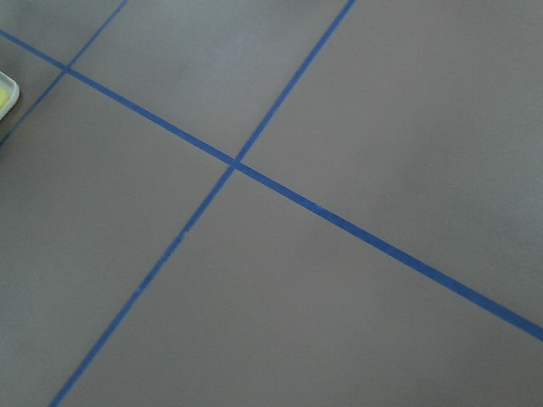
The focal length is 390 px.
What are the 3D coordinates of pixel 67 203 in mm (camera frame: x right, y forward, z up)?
(-283, 542, -2)

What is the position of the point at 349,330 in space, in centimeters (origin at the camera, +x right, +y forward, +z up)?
(7.2, 36.5, -11.9)

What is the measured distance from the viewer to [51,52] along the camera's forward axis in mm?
705

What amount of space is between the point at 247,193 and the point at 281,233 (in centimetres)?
6.7

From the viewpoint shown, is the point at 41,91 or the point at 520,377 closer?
the point at 520,377

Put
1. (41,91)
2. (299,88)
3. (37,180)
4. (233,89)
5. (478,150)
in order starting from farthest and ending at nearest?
(41,91), (37,180), (233,89), (299,88), (478,150)

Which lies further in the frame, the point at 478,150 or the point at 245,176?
the point at 245,176

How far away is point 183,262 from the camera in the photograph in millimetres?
448

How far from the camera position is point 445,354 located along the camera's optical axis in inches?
13.15

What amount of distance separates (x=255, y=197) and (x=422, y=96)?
21.9 centimetres

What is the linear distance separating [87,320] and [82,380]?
64 mm

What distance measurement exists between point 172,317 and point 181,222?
4.35 inches

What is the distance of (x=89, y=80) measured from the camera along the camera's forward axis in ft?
2.09

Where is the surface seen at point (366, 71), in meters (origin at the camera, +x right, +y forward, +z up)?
(0.114, 0.476, 0.159)

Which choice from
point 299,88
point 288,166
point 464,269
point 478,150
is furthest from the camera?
point 299,88

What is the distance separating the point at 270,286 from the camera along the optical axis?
15.95 inches

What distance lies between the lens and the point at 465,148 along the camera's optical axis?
40.0 centimetres

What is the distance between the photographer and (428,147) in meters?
0.41

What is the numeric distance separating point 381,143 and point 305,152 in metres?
0.09

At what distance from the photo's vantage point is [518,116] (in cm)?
39.6

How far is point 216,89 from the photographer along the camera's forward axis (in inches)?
21.31

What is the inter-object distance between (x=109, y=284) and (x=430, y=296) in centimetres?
35.6

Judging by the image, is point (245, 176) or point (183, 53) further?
point (183, 53)
